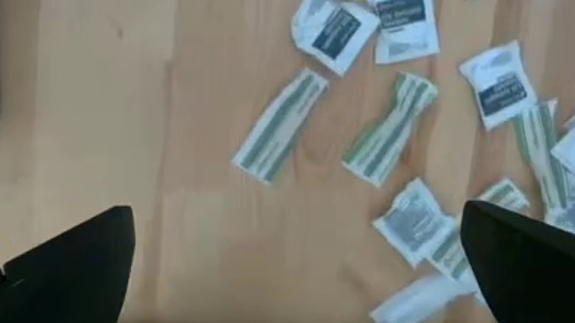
Measured from the camera, the spot at (491, 140) sits behind the spot at (238, 0) by 2.0 inches.
In camera coordinates, the spot at (320, 137) has a depth of 13.8 inches.
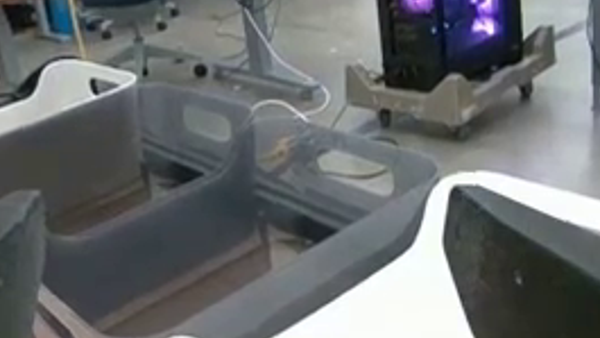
Measured from the camera, the spot at (161, 44) sits behind the spot at (444, 28) by 42.1 inches.
In camera coordinates, the spot at (540, 128) has a depth of 94.1 inches.
